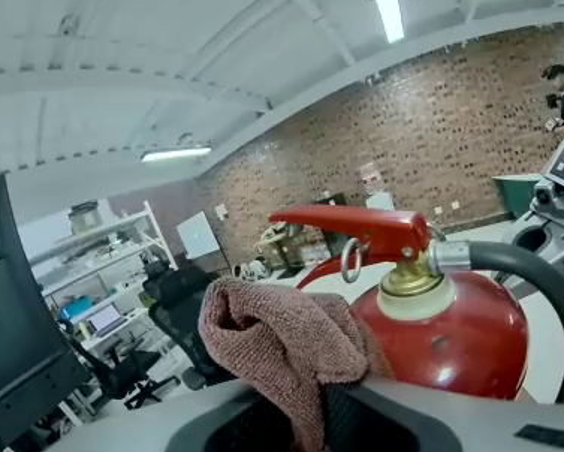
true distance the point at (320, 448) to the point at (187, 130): 4.1 m
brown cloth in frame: yes
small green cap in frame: no
